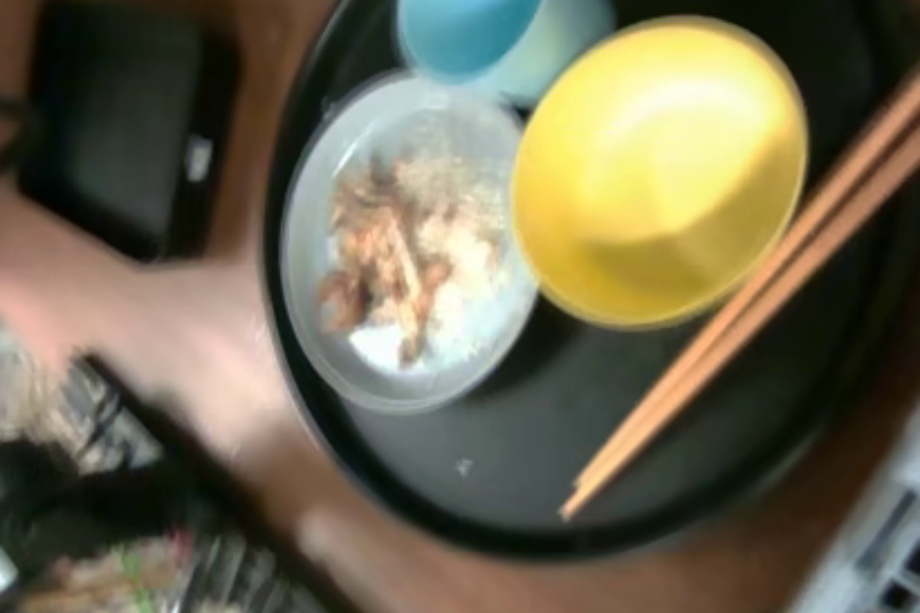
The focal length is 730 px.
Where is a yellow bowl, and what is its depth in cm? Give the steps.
Pixel: (663, 158)
Edges: (563, 76), (753, 266)
Size in the image = √((753 - 563)² + (266 - 76)²) = 269 px
Physical size ≈ 11.4 cm
Depth = focal length · physical size / size in the image = 730 · 11.4 / 269 = 30.9 cm
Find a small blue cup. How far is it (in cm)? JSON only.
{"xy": [492, 32], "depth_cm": 32.8}
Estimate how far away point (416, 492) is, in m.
0.43
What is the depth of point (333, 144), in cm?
44.6
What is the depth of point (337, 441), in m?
0.46
